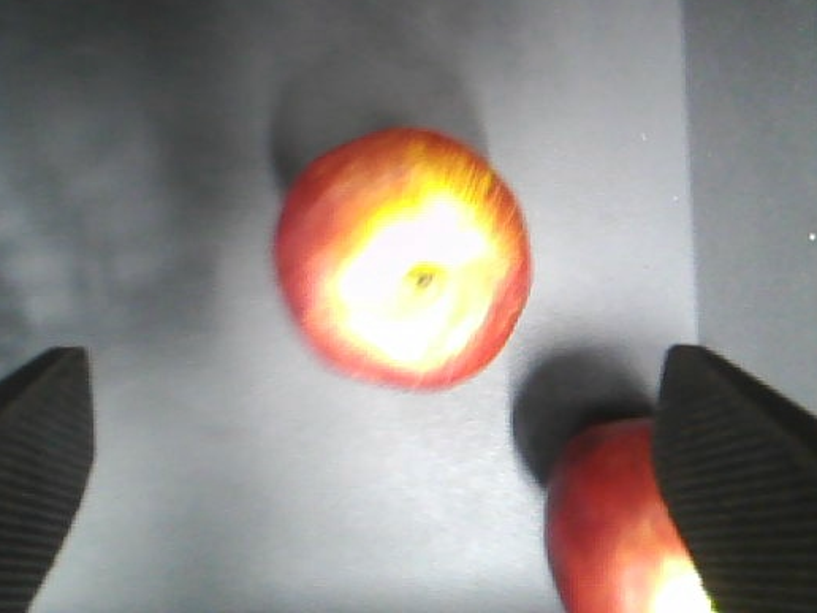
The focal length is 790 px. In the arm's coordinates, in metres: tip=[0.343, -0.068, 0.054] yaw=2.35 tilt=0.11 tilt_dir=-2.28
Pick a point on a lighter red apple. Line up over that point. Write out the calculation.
Lighter red apple: at (402, 260)
Spot straight below the gripper: (372, 261)
Offset right in the image ≈ 0.008 m
Offset up in the image ≈ 0.001 m
Image right, in the arm's axes = (cos(yaw), sin(yaw)) = (cos(2.35), sin(2.35)) = (-0.703, 0.711)
Image up, in the arm's axes = (-sin(yaw), cos(yaw)) = (-0.711, -0.703)
Move = offset right · image right + offset up · image up = 0.008 · (-0.703, 0.711) + 0.001 · (-0.711, -0.703) = (-0.006, 0.005) m
Target = tip + move = (0.343, -0.068) + (-0.006, 0.005) = (0.337, -0.063) m
Length of the move = √((-0.006)² + 0.005²) = 0.008 m
Lined up already (within 0.02 m)? 0.008 < 0.02, so yes
